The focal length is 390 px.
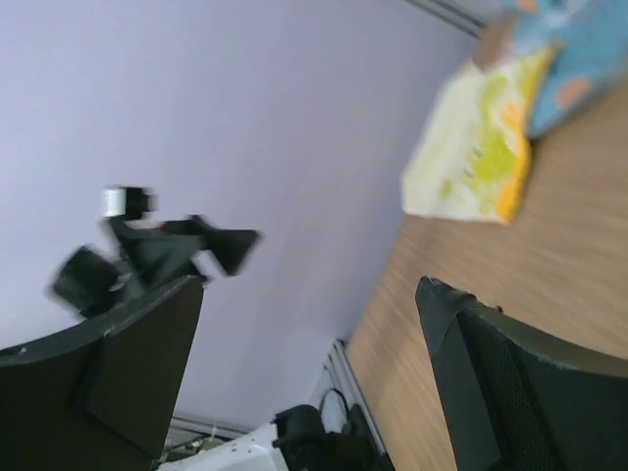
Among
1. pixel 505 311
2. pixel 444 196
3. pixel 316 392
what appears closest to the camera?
pixel 505 311

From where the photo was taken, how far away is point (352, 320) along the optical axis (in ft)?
2.927

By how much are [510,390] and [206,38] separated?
0.762 m

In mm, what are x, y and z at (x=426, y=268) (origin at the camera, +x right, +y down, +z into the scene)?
(175, 53, 607)

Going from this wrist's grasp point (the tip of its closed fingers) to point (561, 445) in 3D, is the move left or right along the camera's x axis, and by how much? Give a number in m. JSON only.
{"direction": "right", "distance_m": 0.046}

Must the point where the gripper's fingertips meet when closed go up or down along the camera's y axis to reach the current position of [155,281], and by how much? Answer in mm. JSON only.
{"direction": "down", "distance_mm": 29}

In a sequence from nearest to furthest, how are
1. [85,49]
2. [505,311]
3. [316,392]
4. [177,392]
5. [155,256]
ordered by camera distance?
1. [177,392]
2. [155,256]
3. [505,311]
4. [85,49]
5. [316,392]

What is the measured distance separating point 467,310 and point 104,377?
0.302 feet

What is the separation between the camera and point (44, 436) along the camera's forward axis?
0.067 m

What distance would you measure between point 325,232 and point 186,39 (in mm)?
450

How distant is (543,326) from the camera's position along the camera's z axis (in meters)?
0.370

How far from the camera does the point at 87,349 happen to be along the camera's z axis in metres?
0.076

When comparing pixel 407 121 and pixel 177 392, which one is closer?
pixel 177 392

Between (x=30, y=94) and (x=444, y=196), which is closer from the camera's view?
(x=444, y=196)

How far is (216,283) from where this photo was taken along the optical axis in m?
0.822

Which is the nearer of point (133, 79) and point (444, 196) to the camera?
point (444, 196)

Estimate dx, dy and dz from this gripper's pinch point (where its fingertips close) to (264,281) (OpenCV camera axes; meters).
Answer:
(-0.108, 0.082, 0.686)

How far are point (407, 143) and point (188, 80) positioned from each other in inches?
17.50

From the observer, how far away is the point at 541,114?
0.436m

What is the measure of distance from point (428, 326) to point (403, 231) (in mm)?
595

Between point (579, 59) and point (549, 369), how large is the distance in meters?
0.470

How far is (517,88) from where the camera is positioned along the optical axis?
0.475 metres

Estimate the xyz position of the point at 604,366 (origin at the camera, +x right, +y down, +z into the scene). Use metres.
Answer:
(0.051, 0.023, 0.067)

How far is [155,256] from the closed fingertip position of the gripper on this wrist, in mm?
288

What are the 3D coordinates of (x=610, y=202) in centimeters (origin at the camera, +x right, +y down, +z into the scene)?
(26.6, -2.9, 34.2)

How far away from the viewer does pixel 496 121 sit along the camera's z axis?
522mm

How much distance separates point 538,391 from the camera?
0.237ft
